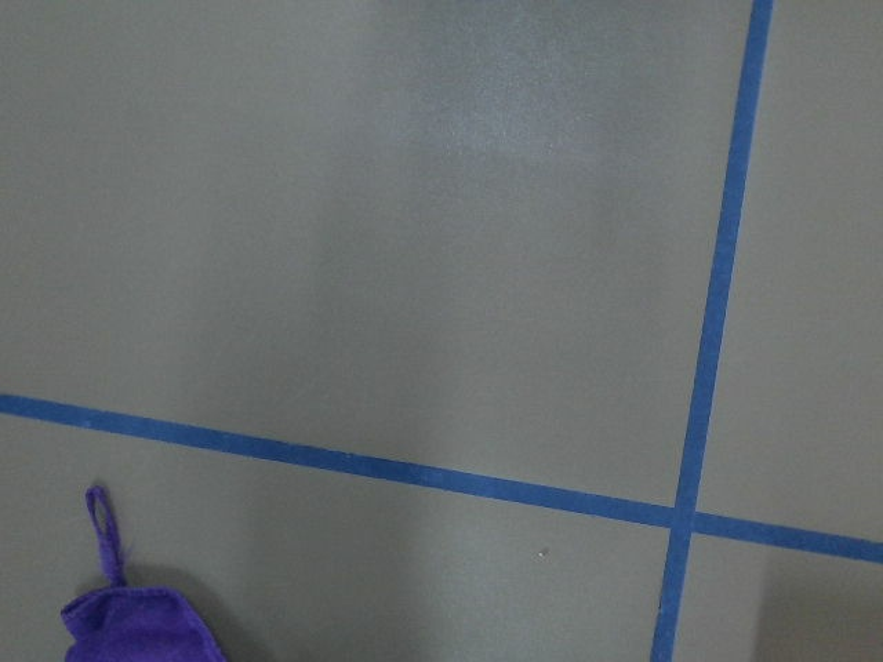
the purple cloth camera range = 29.2 centimetres
